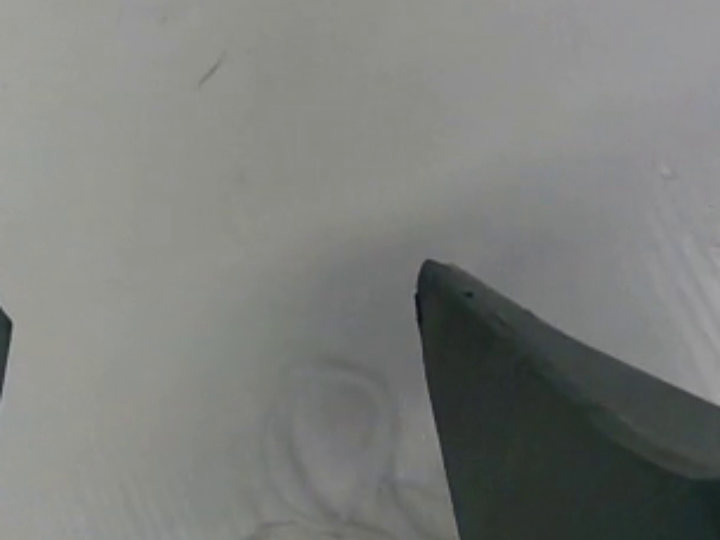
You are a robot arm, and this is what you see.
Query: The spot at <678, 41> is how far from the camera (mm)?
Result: Approximately 248 millimetres.
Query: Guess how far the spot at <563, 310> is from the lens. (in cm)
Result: Approximately 25.1 centimetres.
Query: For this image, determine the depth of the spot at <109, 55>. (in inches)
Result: Approximately 11.3 inches.
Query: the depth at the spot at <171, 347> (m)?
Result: Approximately 0.277 metres.
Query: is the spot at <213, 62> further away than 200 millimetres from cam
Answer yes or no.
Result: Yes.
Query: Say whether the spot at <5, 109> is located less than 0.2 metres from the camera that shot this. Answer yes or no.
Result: No.
